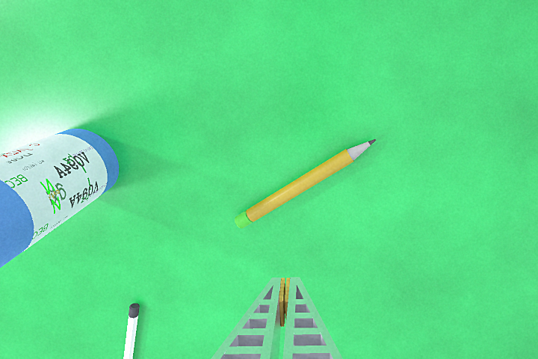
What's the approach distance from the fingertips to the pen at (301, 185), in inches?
3.8 inches or so.
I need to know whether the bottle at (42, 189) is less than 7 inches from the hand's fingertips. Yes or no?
yes
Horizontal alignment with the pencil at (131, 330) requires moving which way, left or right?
Left!
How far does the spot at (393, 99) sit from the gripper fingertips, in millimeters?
roughly 138 millimeters
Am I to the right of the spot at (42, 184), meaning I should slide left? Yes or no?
yes
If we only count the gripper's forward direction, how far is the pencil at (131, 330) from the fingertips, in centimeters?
10.7 centimeters.
